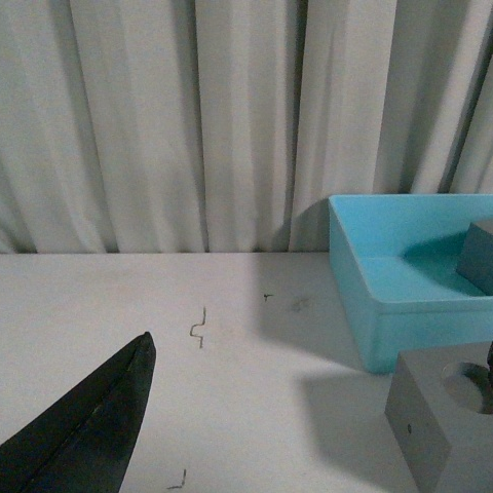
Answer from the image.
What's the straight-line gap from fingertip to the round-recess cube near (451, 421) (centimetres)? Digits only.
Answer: 23.9
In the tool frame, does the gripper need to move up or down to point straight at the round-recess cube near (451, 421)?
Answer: down
